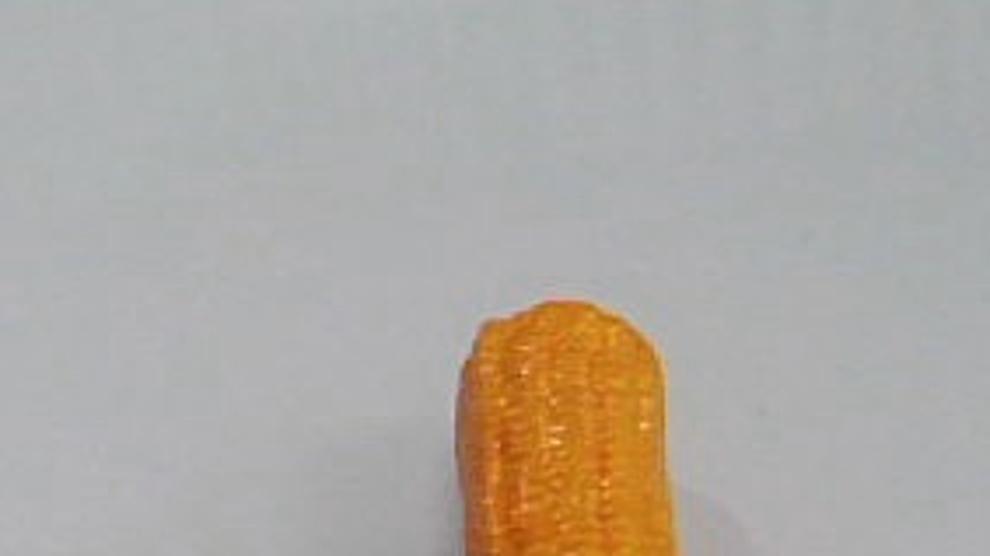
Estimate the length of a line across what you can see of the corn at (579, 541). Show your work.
Physical size ≈ 4.1 cm
Endpoints: (466, 553), (675, 531)
Size in pixels = √((675 - 466)² + (553 - 531)²) = 210 px
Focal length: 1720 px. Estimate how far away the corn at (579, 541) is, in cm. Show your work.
Depth = focal length × physical size / size in pixels = 1720 × 4.1 / 210 = 33.6 cm
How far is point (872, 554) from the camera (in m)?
0.37
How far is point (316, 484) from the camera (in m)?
0.42
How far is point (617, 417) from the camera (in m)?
0.36
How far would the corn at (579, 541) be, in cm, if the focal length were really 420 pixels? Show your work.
Depth = focal length × physical size / size in pixels = 420 × 4.1 / 210 = 8.2 cm
